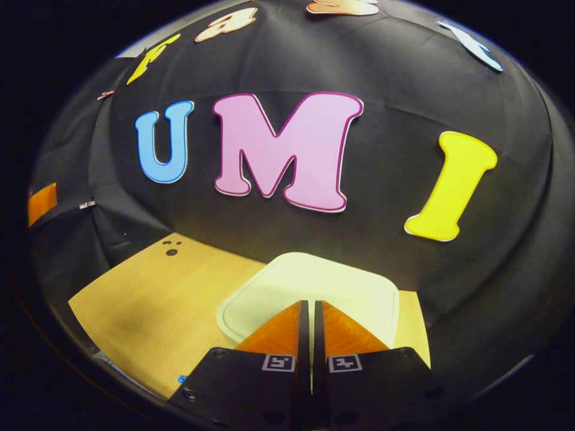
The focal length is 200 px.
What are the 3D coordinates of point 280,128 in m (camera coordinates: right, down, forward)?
(-0.021, -0.218, 0.386)

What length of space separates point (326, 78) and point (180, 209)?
689mm

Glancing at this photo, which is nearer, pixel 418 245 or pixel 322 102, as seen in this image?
pixel 322 102

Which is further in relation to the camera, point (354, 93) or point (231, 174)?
point (231, 174)

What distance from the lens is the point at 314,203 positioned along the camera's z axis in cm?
45.4

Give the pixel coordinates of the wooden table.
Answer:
(156, 299)

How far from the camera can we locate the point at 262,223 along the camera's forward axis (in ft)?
1.838

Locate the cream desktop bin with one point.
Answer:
(317, 281)

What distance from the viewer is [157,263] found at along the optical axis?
63.9 cm

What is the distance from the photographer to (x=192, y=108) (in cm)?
40.8

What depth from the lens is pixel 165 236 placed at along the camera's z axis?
2.800 ft

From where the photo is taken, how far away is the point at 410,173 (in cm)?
33.0

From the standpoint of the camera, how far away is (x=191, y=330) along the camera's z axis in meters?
0.377

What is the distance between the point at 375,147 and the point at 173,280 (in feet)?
2.476

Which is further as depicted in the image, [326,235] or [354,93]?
[326,235]

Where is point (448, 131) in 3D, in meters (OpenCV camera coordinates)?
(0.310, -0.199, 0.242)

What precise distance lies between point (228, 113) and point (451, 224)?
627 millimetres

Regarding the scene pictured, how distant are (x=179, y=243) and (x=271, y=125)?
0.728 m

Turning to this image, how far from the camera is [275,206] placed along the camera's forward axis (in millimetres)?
504
